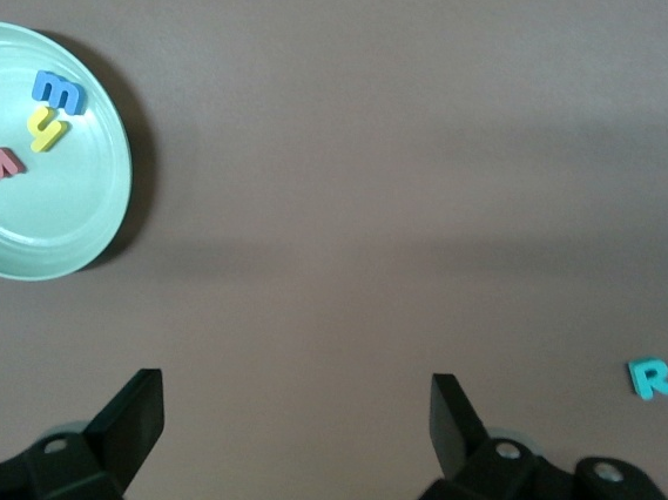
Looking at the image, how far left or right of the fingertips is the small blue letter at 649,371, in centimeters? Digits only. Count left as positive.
-27.9

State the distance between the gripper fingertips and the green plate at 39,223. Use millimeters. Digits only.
324

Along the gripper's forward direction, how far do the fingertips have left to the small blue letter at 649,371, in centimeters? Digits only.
20.6

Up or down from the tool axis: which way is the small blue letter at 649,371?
down

